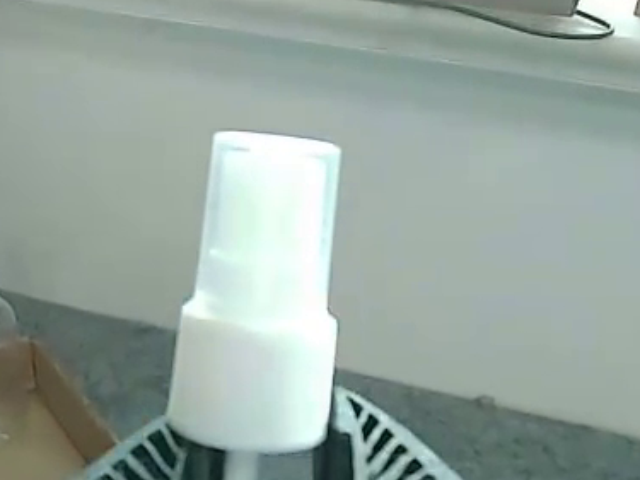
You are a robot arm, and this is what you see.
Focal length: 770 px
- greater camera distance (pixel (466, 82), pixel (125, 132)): Pixel (125, 132).
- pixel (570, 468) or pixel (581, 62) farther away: Pixel (570, 468).
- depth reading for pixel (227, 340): 11 centimeters.
